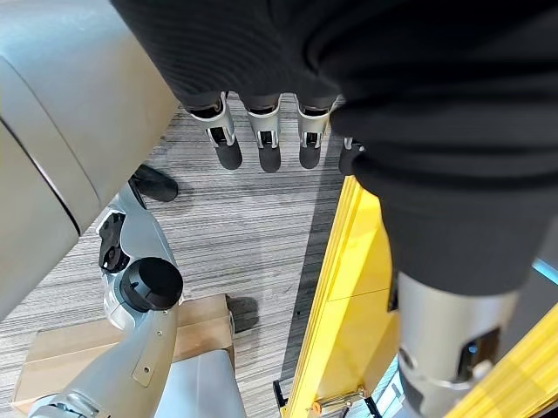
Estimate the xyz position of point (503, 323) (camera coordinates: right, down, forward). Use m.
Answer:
(0.053, 0.024, 0.066)

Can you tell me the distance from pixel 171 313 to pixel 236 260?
0.44 metres

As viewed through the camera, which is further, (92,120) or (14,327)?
(14,327)

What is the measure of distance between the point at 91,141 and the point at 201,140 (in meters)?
0.51

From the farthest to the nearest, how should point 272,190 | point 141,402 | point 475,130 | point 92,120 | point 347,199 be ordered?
point 272,190 → point 347,199 → point 141,402 → point 92,120 → point 475,130

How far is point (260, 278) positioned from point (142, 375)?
606 mm

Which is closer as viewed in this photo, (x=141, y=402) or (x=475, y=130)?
(x=475, y=130)

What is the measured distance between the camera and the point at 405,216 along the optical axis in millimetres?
62

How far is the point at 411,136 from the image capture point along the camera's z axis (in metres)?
0.05

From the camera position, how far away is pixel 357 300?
839 millimetres

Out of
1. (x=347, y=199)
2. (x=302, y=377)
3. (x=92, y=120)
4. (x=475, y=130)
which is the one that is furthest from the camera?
(x=302, y=377)

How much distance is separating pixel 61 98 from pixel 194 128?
1.635 ft

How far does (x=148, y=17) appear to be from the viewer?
61mm

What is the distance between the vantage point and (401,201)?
0.06m

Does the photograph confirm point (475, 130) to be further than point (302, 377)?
No

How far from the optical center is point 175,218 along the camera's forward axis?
0.72 meters

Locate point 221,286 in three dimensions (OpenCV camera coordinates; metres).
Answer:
(-0.206, 0.203, 0.892)

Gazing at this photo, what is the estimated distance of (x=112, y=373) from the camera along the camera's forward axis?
1.061ft

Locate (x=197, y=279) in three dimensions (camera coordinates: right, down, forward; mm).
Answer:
(-269, 170, 841)

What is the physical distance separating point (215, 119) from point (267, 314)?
3.288 ft

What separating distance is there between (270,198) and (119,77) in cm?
62.7

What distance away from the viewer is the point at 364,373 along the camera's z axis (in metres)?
1.15

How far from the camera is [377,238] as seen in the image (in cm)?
71.8
